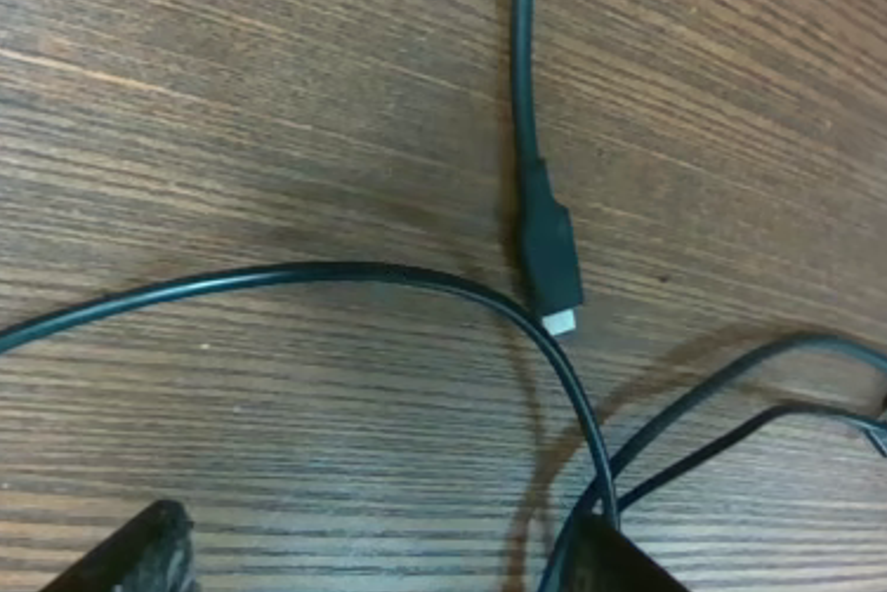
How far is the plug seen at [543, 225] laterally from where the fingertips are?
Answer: 3.4 cm right.
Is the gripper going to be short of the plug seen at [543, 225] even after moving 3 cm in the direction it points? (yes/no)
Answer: Yes.
